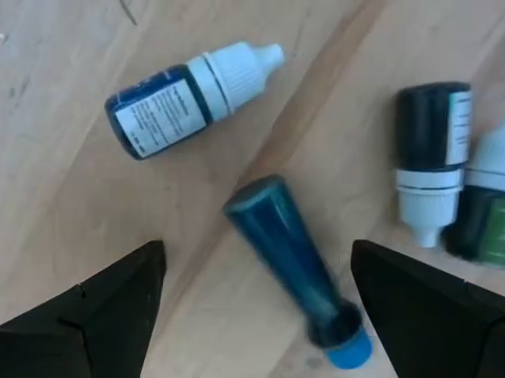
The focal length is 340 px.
Operator: Moving your eyes upward from the bottom of the picture, which do you hit first: the white cap @ <237, 77> or the lighter blue cap @ <349, 352>?
Robot: The lighter blue cap.
Operator: Which would be the incorrect pick if the instruction was 'take the one on the left in this view', the black bottle @ <432, 147> or the white cap @ <237, 77>?
Robot: The black bottle.
Operator: If the arm slides the black bottle @ <432, 147> to the right in the image, does that move it away from or toward the lighter blue cap @ <349, 352>?
Robot: Away from.
Operator: Which way in the image should the white cap @ <237, 77> be dragged so it ends up nearer the lighter blue cap @ <349, 352>, right or left?
Robot: Right.
